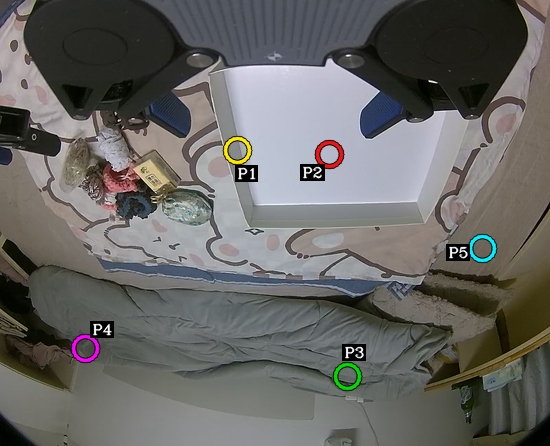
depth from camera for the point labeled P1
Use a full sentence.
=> The camera sees the point labeled P1 at a depth of 36.0 cm.
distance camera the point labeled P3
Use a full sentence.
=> The point labeled P3 lies at roughly 72.0 cm from the camera.
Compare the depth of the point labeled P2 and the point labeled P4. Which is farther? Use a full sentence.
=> In terms of distance to the camera, between the point labeled P2 and the point labeled P4 the larger belongs to the point labeled P4.
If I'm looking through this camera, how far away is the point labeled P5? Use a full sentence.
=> The camera's distance to the point labeled P5 comes out to 50.1 cm.
